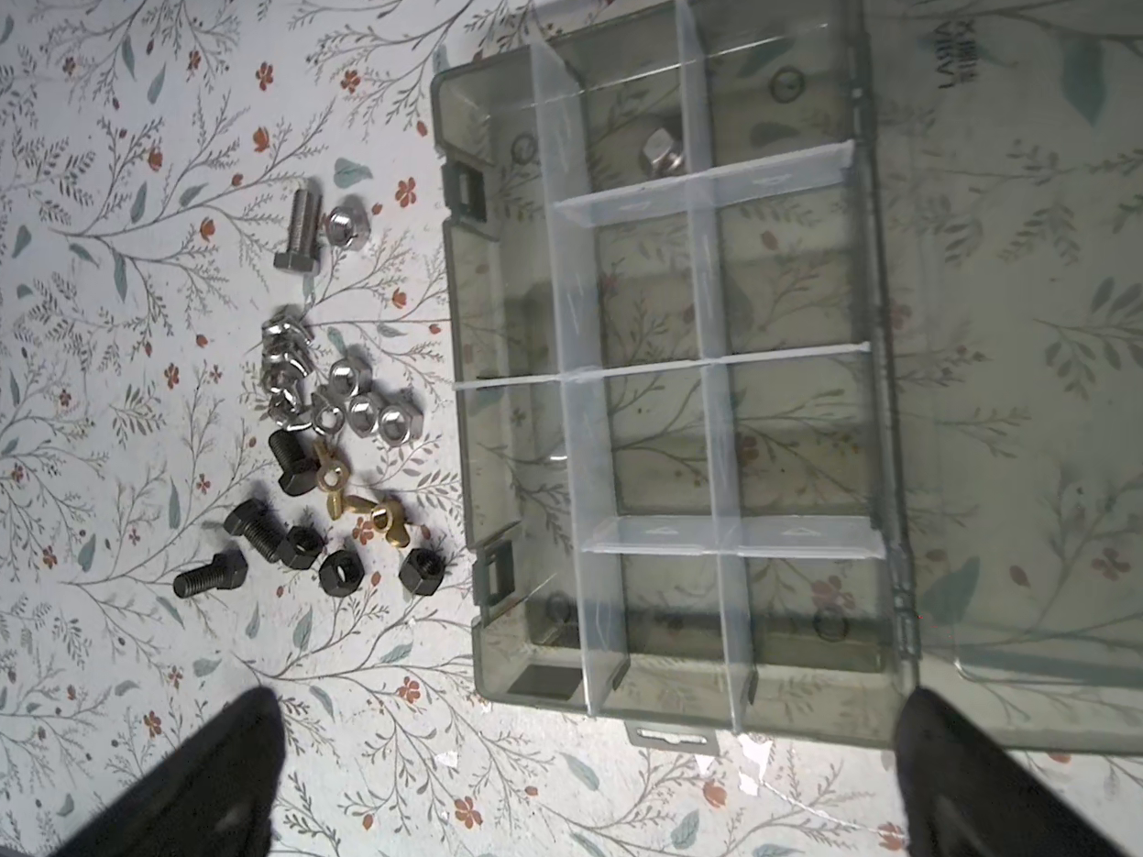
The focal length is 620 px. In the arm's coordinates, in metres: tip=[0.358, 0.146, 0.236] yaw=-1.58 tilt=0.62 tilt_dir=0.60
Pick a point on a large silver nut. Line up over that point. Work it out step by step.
Large silver nut: at (399, 420)
Spot straight below the gripper: (758, 491)
Error right in the image: about -0.211 m
Error up in the image: about 0.030 m
Image right, in the arm's axes = (cos(yaw), sin(yaw)) = (cos(-1.58), sin(-1.58)) = (-0.009, -1.000)
Image up, in the arm's axes = (-sin(yaw), cos(yaw)) = (1.000, -0.009)
Move = error right * image right + error up * image up = -0.211 * (-0.009, -1.000) + 0.030 * (1.000, -0.009) = (0.032, 0.211) m
Goal = tip + move = (0.358, 0.146) + (0.032, 0.211) = (0.390, 0.357) m
Distance to move = sqrt(0.032^2 + 0.211^2) = 0.213 m
Lined up to begin with (within 0.02 m)? 0.213 >= 0.02, so no
